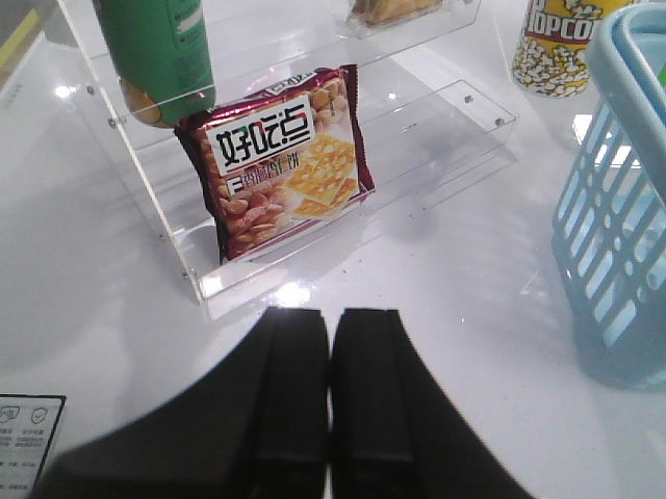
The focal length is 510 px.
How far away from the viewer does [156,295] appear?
39.5 centimetres

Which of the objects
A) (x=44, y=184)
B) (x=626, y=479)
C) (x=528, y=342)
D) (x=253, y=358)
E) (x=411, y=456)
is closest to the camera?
(x=411, y=456)

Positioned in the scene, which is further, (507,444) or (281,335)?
(507,444)

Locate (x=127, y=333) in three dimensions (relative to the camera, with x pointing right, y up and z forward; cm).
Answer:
(-15.1, -7.8, 37.5)

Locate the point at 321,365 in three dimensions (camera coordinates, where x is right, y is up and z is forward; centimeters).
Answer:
(-0.2, -2.5, 9.3)

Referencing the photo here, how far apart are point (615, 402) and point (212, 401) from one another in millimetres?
362

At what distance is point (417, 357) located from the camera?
0.095 meters

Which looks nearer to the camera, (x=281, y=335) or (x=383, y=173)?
(x=281, y=335)

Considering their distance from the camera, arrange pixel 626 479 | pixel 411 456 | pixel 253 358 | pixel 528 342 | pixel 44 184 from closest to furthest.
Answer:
pixel 411 456
pixel 253 358
pixel 626 479
pixel 528 342
pixel 44 184

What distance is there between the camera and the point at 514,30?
2.174 feet

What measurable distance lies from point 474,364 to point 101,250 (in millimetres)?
307

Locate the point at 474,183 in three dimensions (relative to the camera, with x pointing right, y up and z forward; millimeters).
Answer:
(133, 41, 486)

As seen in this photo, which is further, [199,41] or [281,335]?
[199,41]

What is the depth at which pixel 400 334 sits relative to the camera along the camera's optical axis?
4.06 inches

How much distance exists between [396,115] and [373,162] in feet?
0.258

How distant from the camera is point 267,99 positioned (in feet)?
1.164

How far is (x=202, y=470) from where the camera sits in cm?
6.1

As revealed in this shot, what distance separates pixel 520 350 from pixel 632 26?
9.11 inches

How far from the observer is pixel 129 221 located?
44.1cm

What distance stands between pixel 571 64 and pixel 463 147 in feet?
0.485

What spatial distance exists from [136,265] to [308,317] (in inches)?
13.31

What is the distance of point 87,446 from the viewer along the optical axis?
0.216 ft

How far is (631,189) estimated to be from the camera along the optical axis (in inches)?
11.67
